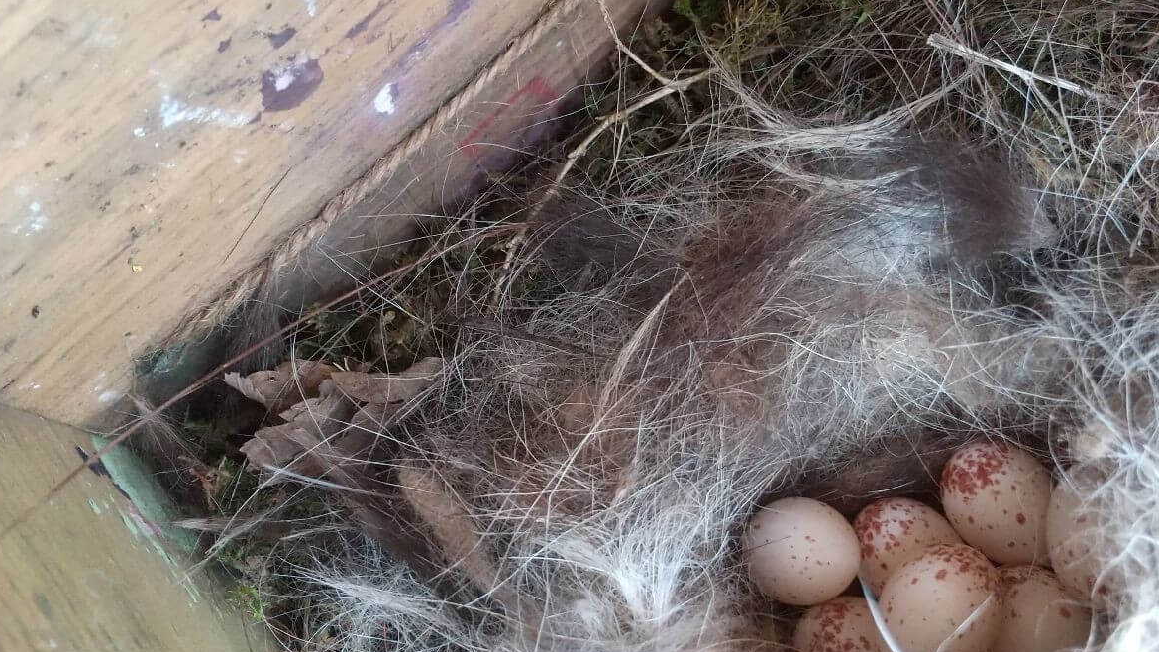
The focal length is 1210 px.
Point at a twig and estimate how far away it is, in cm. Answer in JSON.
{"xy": [1006, 66], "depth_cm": 14.5}
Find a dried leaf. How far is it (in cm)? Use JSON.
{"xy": [449, 525], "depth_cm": 14.9}
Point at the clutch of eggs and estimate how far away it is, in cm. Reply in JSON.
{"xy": [937, 588], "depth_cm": 13.3}
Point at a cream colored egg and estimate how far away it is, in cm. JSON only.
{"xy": [942, 611], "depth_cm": 13.2}
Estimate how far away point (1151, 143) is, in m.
0.146
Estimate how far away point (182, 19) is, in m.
0.121
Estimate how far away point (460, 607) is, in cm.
14.6
